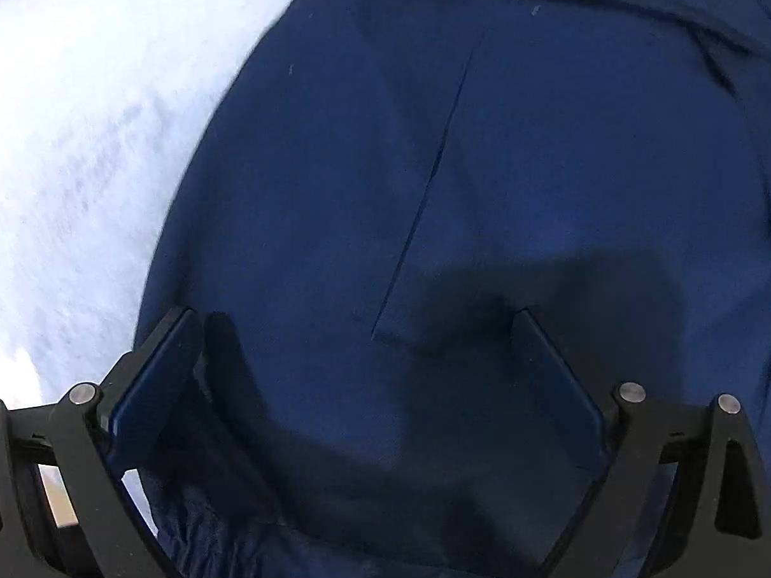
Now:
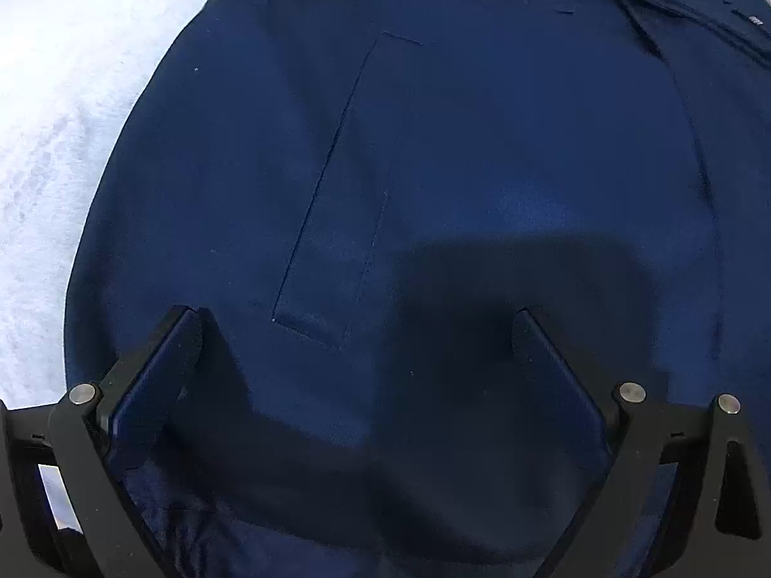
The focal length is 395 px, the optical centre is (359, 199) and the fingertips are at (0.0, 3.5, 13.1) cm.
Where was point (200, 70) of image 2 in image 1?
[293, 68]
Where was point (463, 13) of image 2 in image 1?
[548, 33]
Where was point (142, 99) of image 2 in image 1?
[231, 94]
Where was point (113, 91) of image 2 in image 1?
[191, 82]
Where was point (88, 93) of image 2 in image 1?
[163, 82]
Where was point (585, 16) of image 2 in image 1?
[664, 47]
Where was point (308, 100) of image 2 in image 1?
[410, 111]
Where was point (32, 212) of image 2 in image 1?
[96, 202]
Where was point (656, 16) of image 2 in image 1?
[727, 51]
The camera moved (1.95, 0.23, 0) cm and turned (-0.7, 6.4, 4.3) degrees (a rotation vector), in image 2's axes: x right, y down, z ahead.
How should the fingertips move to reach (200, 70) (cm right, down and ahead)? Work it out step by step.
Same point in image 1: (293, 68)
Lens distortion: too large to triangulate
Depth: about 15.0 cm
Right of the camera: about -6.7 cm
Down from the camera: about -5.4 cm
Offset = (right, down, depth) - fingertips = (-6.7, -5.4, 15.0) - (0.0, 3.5, 13.1) = (-6.7, -8.9, 1.9) cm
Between the fingers? no
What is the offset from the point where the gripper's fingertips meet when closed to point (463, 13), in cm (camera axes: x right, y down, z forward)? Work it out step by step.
Same point in image 1: (548, 33)
Lens distortion: too large to triangulate
Depth: about 17.8 cm
Right of the camera: about 5.2 cm
Down from the camera: about -9.4 cm
Offset = (right, down, depth) - fingertips = (5.2, -9.4, 17.8) - (0.0, 3.5, 13.1) = (5.2, -12.9, 4.7) cm
Between the fingers? no
